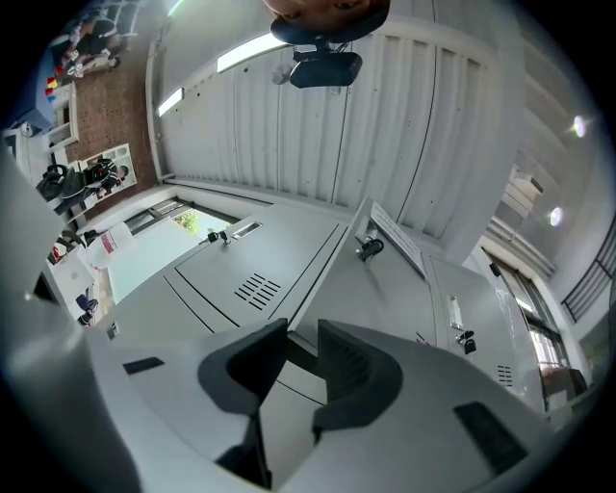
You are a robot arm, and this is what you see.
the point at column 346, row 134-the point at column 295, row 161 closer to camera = point at column 346, row 134
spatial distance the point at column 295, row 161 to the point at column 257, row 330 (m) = 1.74
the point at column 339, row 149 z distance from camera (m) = 1.22
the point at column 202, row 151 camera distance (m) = 1.97
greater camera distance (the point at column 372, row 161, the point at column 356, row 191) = point at column 356, row 191
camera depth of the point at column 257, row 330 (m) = 0.08
